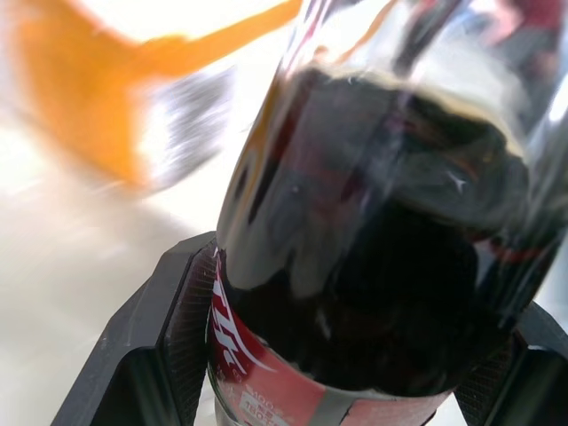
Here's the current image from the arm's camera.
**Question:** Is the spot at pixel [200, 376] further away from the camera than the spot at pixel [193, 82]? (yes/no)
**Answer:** No

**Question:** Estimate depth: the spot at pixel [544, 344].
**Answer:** 2.3 inches or so.

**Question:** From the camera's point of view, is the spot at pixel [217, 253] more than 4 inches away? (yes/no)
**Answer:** No

